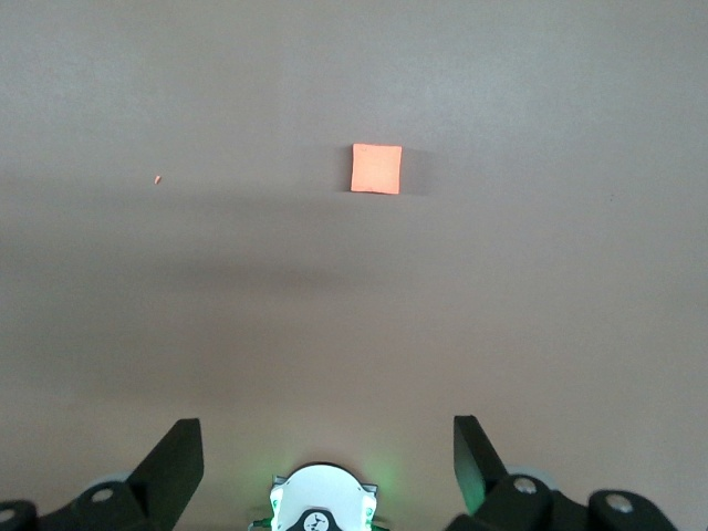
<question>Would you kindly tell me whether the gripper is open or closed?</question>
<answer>It is open.</answer>
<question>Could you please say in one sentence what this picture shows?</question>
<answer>The picture shows a gripper's view of a plain grey surface with a small orange-pink square lying on it.</answer>
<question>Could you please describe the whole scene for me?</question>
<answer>A small, square, orange-pink object sits on a plain greyish surface, with soft shadows on either side of it and a tiny orange speck off to the left. At the bottom edge, two black gripper fingers reach in from the left and right, with a rounded white part between them. A faint green glow shows around the white part.</answer>
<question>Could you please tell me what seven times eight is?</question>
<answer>Seven times eight is fifty-six.</answer>
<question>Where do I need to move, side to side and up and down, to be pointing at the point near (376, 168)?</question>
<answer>Right 4 centimeters / up 14 centimeters.</answer>
